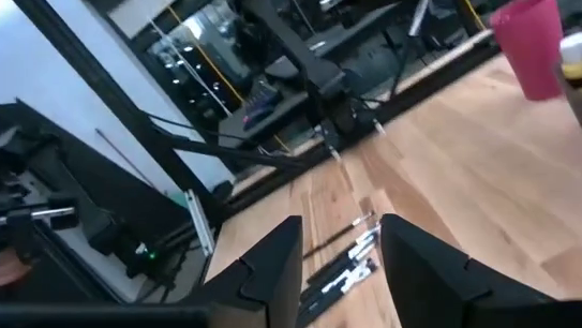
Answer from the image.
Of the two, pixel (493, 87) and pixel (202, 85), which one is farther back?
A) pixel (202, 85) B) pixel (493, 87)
A
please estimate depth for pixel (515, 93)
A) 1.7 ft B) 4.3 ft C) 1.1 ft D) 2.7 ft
A
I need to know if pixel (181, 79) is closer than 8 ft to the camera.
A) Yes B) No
B
